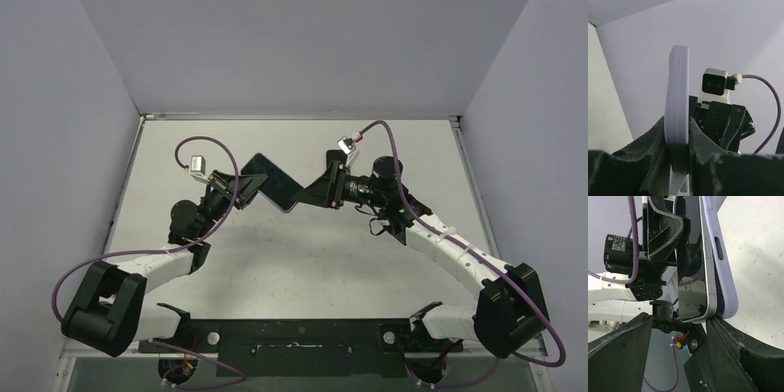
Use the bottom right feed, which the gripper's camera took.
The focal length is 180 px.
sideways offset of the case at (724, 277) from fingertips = Right: 35 millimetres.
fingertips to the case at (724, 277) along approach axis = 12 millimetres.
